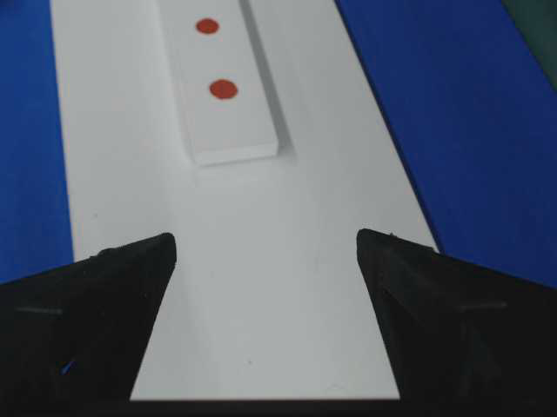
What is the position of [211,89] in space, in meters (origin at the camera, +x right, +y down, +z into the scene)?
(-0.045, -0.090, 0.400)

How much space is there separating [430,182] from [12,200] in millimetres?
285

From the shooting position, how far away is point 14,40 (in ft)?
1.42

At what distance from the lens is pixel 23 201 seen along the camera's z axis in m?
0.37

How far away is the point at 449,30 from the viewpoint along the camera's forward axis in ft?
1.57

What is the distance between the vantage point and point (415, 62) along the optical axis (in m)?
0.46

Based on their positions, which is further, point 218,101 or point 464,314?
point 218,101

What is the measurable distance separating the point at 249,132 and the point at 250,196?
0.146ft

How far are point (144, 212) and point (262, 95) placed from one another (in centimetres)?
11.7

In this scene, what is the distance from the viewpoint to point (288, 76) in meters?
0.44

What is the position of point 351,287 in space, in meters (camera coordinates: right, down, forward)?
(0.048, 0.045, 0.355)

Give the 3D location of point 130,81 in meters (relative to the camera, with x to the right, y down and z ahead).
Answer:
(-0.108, -0.101, 0.421)

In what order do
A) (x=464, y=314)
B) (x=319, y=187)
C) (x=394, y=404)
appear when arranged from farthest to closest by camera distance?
(x=319, y=187) > (x=464, y=314) > (x=394, y=404)

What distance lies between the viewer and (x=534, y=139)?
43.2 centimetres

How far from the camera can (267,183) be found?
0.39 meters

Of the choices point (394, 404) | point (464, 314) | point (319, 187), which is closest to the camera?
point (394, 404)

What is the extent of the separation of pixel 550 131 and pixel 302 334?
0.850ft

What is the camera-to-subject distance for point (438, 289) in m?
0.10

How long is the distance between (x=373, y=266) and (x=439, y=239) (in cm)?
26.0

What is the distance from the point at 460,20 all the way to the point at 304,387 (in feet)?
1.13

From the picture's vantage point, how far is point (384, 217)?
381mm

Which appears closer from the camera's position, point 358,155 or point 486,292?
point 486,292

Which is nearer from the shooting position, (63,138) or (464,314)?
(464,314)
